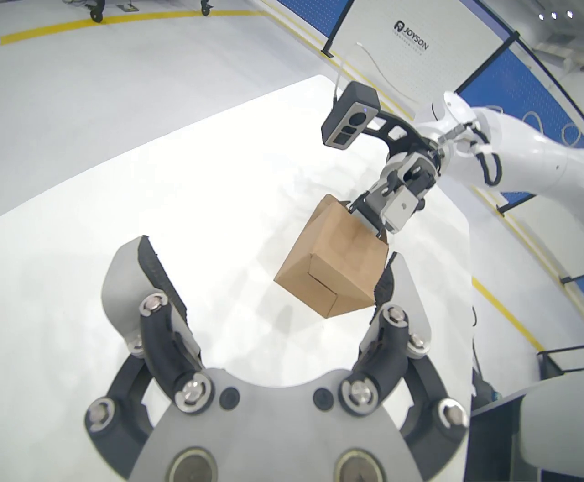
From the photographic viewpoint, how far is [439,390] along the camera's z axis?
6.9 cm

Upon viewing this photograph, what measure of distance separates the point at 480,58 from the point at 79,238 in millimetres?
3193

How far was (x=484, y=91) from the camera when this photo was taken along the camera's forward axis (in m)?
1.97

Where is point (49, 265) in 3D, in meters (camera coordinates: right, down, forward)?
(-0.185, 0.017, 0.164)

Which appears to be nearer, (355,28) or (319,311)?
(319,311)

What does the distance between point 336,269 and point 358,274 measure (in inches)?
1.03

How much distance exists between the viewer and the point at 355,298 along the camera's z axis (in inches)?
8.36

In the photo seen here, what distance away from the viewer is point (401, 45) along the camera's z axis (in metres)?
2.10

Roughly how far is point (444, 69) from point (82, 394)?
3229 millimetres

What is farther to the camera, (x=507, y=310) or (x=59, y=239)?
(x=507, y=310)

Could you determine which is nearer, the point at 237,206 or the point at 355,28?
the point at 237,206

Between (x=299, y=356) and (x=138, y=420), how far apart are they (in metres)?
0.18

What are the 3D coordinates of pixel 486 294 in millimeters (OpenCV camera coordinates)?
(1630, 390, 1626)

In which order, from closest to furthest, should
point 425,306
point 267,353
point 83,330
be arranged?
point 83,330 < point 267,353 < point 425,306

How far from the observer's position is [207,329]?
19.9cm

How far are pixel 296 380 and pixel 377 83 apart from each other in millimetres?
3236

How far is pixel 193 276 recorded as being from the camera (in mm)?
214

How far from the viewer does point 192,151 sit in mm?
281

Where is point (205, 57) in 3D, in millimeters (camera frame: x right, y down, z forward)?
(-523, -1322, 1471)

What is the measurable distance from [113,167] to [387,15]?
3.12 metres

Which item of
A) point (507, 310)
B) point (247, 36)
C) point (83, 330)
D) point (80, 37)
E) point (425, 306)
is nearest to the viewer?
point (83, 330)

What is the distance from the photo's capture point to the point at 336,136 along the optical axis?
0.820ft

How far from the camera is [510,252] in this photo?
218.7 centimetres
